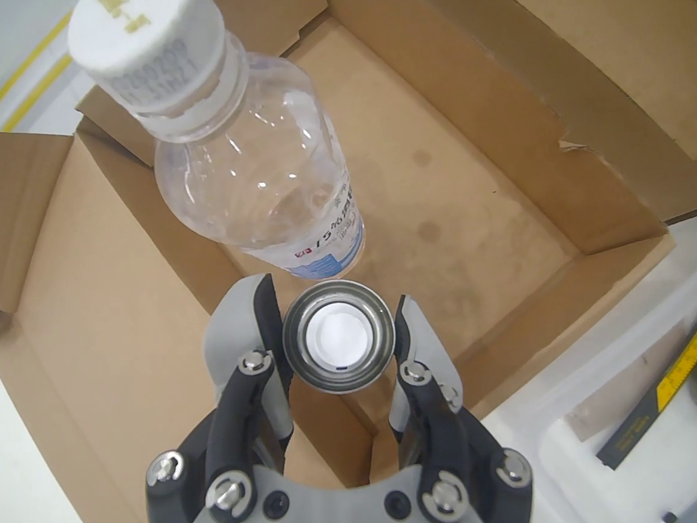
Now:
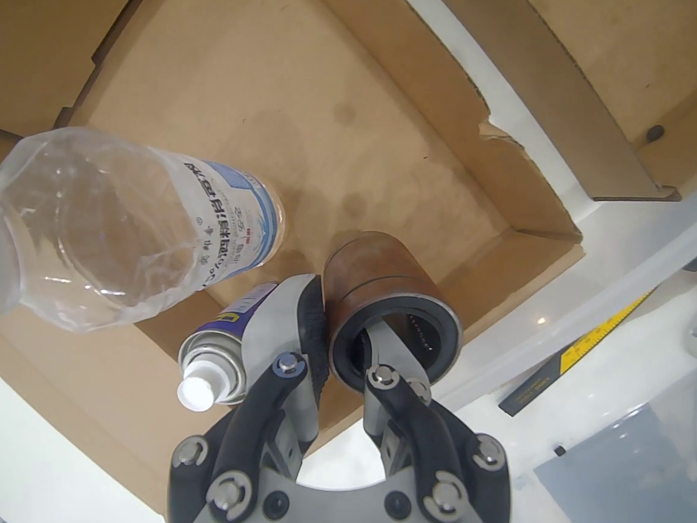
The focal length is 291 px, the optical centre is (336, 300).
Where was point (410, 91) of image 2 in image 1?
[480, 138]
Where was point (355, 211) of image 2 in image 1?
[430, 236]
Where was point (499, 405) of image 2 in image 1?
[598, 454]
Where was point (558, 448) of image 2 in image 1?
[667, 515]
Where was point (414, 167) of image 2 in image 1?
[485, 200]
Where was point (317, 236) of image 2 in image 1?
[391, 258]
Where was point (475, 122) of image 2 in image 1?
[552, 142]
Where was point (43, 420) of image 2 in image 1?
[43, 462]
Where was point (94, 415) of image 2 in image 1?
[107, 455]
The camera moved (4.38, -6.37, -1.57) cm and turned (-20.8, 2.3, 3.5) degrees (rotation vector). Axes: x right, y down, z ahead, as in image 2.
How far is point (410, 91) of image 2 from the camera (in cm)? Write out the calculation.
Same point in image 1: (480, 138)
Lens distortion: too large to triangulate
Depth ≈ 16.8 cm
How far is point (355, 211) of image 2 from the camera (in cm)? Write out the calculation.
Same point in image 1: (430, 236)
Lens distortion: small
Without the rotation = (430, 236) rotated by (20.8, -2.3, -3.5) degrees = (424, 105)
Parallax in y = 105 - 211 = -106 px
Pixels from centre = 105 - 300 = -195 px
Depth = (focal length * move down - pixels from centre * move ahead) / parallax = (291 * (-6.37) - (-195) * (-1.57)) / (-106) = (-1853.67 - 306.15) / (-106) = -2159.82 / (-106) = 20.4 cm
